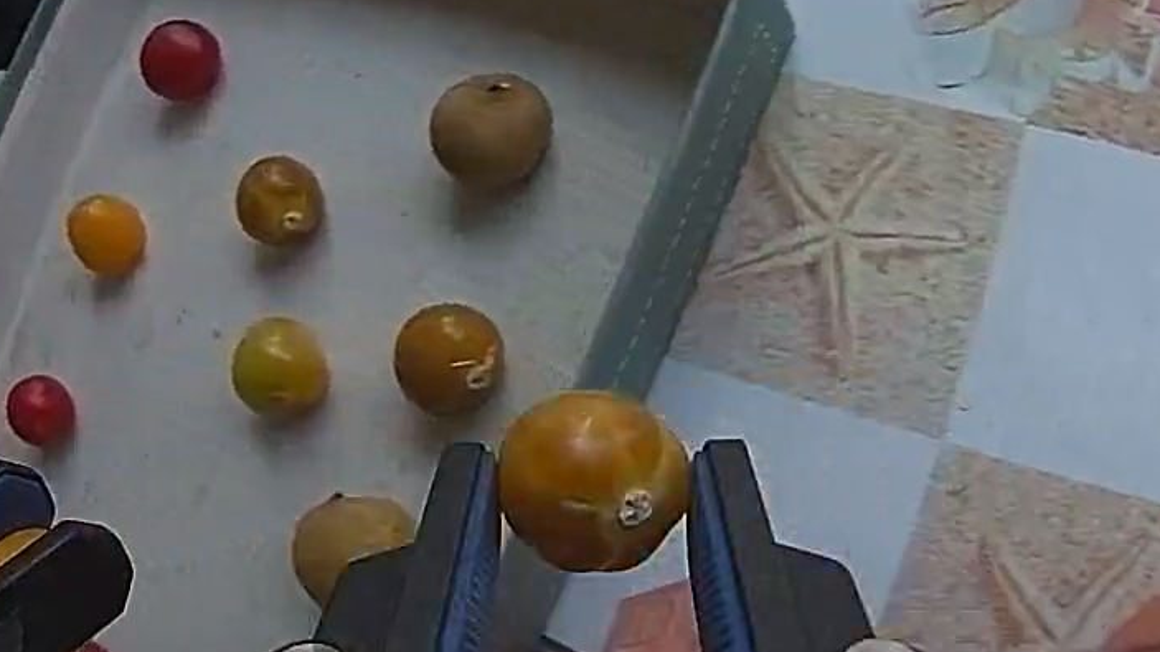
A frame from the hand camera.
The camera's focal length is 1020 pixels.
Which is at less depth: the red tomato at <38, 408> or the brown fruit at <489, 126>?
brown fruit
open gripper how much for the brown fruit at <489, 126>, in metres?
0.025
